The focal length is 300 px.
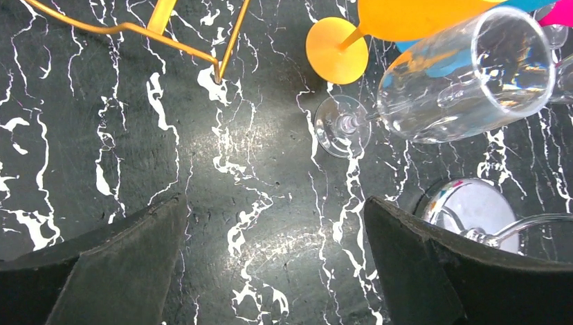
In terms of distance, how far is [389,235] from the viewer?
0.383 ft

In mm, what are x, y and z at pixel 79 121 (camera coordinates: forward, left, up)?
(245, 174, 34)

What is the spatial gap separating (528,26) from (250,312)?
29.4cm

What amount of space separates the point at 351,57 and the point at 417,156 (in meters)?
0.14

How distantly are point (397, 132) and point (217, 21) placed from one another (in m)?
0.20

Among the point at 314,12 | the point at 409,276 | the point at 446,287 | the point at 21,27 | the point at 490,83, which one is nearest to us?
the point at 446,287

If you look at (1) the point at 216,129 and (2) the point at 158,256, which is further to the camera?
(1) the point at 216,129

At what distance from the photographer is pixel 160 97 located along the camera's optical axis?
0.875 ft

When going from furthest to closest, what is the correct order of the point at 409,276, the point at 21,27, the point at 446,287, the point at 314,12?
the point at 314,12 → the point at 21,27 → the point at 409,276 → the point at 446,287

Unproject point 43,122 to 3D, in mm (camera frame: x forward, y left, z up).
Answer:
(236, 198, 33)

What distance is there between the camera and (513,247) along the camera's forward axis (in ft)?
1.24

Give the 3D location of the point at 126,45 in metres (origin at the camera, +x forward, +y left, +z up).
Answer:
(0.260, 0.142, 0.104)

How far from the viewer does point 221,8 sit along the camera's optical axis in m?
0.29

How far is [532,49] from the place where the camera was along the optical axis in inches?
6.57

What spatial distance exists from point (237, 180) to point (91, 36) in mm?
178

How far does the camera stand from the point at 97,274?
0.07 m

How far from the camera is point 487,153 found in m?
0.39

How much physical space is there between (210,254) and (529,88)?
262mm

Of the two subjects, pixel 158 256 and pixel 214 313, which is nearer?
pixel 158 256

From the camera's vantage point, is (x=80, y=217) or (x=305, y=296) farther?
(x=305, y=296)

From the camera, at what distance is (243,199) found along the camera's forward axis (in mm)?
285

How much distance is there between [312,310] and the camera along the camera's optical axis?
0.981ft

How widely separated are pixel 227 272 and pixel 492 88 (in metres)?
0.25
